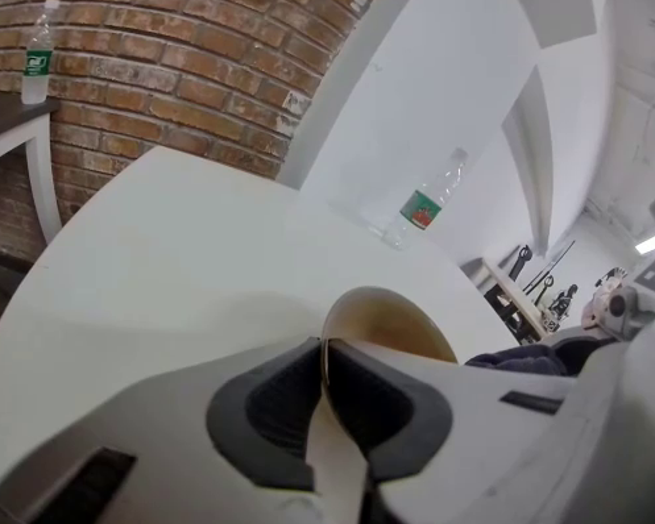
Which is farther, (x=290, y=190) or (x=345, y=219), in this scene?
(x=345, y=219)

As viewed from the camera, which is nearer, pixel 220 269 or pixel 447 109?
pixel 220 269

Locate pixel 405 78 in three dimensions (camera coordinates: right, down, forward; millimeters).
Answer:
(143, -319, 253)

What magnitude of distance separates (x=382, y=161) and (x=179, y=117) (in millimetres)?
463

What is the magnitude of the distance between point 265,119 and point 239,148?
0.097 m

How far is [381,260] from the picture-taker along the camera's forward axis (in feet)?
1.078

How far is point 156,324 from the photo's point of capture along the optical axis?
0.096m

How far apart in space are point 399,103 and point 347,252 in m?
0.292

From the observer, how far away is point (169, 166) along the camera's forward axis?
198 mm

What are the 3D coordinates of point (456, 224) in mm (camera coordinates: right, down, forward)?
(639, -174, 880)

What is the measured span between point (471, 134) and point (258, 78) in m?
0.520

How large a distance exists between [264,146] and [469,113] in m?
0.506

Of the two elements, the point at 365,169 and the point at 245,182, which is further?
the point at 365,169

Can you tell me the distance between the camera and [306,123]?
0.389 m

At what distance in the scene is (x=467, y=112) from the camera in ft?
1.072

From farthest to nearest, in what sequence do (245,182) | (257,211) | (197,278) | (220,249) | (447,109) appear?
1. (447,109)
2. (245,182)
3. (257,211)
4. (220,249)
5. (197,278)

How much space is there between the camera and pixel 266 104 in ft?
1.185

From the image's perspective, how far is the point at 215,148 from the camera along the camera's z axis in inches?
15.37

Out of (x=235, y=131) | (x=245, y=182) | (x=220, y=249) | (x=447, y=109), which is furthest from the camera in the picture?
(x=235, y=131)

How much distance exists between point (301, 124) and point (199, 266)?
1.430 ft

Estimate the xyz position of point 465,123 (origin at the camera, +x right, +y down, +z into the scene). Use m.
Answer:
(0.330, -0.314, 0.346)

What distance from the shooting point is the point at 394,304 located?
15.7 cm

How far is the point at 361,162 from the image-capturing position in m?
0.353
